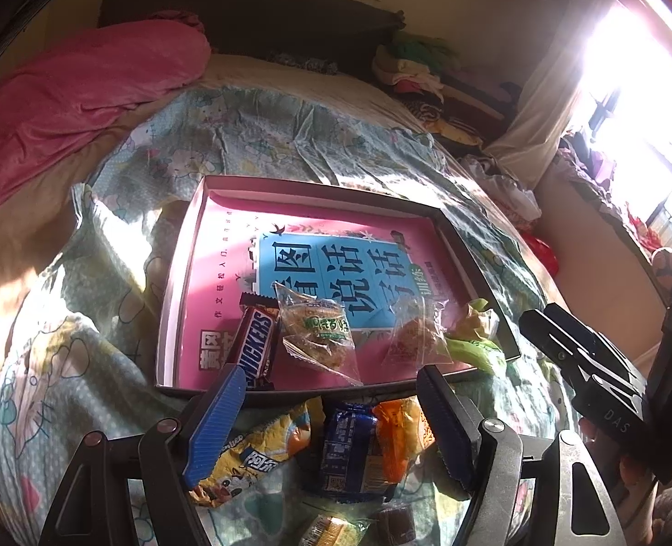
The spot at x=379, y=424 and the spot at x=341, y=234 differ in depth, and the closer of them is the spot at x=379, y=424.
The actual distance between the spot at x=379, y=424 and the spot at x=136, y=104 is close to 0.768 metres.
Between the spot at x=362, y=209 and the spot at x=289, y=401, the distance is 0.253 metres.
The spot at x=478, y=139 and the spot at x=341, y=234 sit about 1.701 metres from each other.
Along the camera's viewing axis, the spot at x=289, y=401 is 0.153 metres out.
